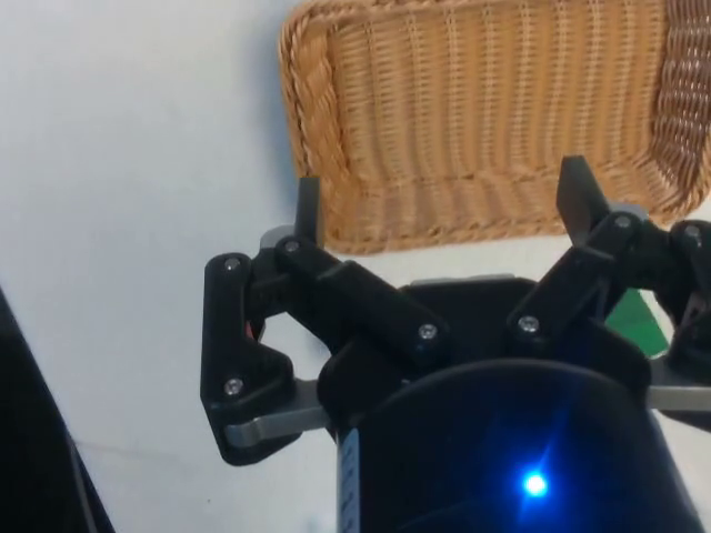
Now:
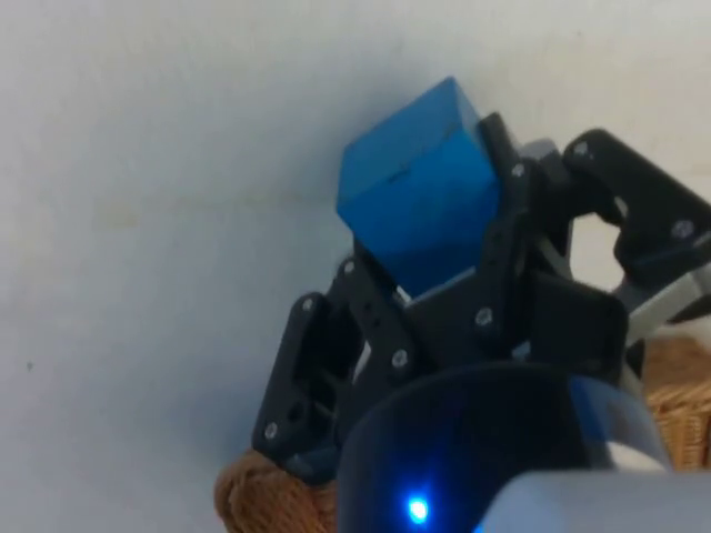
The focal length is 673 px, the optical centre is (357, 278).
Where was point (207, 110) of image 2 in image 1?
out of view
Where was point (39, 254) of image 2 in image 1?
out of view
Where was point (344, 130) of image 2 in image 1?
out of view
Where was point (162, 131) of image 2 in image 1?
out of view
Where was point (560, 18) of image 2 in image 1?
out of view
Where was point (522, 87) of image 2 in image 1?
out of view
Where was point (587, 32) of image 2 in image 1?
out of view
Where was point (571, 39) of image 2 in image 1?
out of view
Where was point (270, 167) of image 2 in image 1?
out of view
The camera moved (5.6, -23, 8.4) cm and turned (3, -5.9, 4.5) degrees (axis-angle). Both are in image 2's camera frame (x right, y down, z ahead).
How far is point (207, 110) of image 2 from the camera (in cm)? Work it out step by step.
Same point in image 1: out of view, so can't triangulate
Depth by eye: about 29.4 cm
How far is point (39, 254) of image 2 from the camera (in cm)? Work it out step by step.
Same point in image 1: out of view, so can't triangulate
Depth by eye: about 33.7 cm
